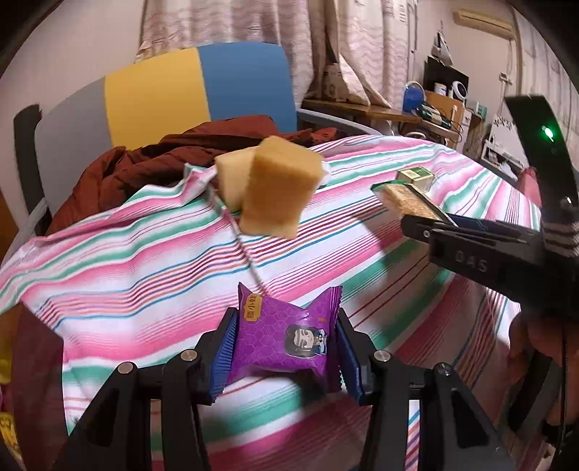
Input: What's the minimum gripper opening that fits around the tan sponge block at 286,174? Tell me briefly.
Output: Roughly 2.0 inches.
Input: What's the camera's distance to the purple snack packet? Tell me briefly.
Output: Roughly 3.7 inches from the viewpoint.
